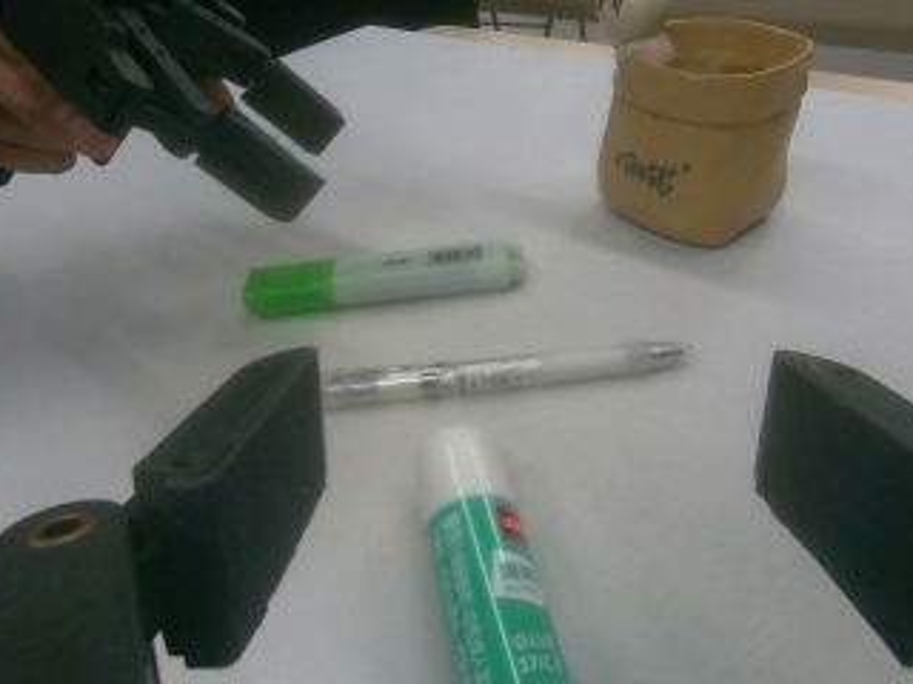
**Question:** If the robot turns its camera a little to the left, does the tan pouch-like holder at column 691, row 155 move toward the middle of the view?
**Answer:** no

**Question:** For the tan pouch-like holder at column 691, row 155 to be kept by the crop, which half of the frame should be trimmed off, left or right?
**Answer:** left

